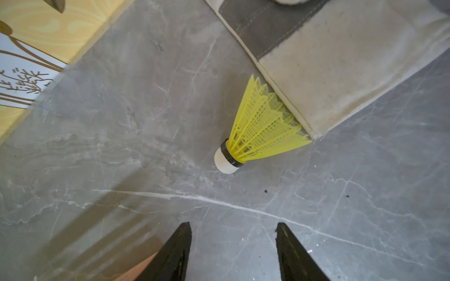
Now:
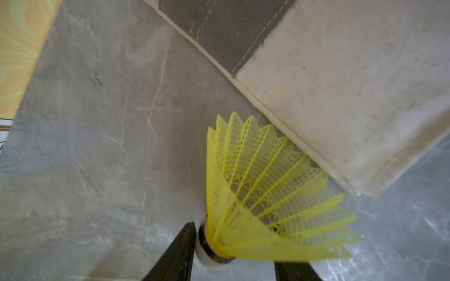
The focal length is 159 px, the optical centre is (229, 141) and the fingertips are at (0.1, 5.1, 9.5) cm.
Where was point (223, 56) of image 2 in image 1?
[253, 48]
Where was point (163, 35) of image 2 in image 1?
[215, 28]
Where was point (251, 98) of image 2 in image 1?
[265, 75]
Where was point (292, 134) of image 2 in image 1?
[285, 98]
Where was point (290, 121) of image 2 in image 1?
[285, 90]
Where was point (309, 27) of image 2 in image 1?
[304, 43]
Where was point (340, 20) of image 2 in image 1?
[321, 43]
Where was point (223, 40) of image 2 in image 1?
[255, 38]
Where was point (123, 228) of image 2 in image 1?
[153, 153]
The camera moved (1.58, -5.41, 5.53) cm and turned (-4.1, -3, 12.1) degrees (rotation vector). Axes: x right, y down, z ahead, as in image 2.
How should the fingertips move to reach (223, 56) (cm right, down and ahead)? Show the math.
In image 1: (253, 48)
Lens distortion: small, but non-square pixels can throw off triangulation
Estimated depth: about 9.4 cm
Right of the camera: about -0.4 cm
Down from the camera: about -4.7 cm
Offset = (right, down, depth) - fingertips = (-0.4, -4.7, 9.4) - (0.1, 5.1, 9.5) = (-0.5, -9.8, -0.1) cm
Between the fingers? no
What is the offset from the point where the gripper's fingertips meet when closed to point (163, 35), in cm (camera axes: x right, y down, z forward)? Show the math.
In image 1: (215, 28)
Lens distortion: small, but non-square pixels can throw off triangulation
Estimated depth: about 11.7 cm
Right of the camera: about -4.9 cm
Down from the camera: about -7.3 cm
Offset = (right, down, depth) - fingertips = (-4.9, -7.3, 11.7) - (0.1, 5.1, 9.5) = (-5.0, -12.4, 2.2) cm
Between the fingers? no
